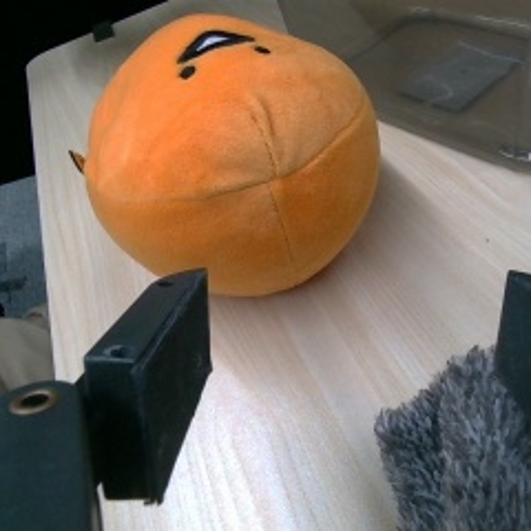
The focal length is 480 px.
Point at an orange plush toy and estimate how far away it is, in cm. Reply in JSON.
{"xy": [231, 149], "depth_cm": 15.0}
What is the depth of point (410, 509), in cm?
14.1
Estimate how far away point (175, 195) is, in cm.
15.5
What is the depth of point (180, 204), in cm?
15.6
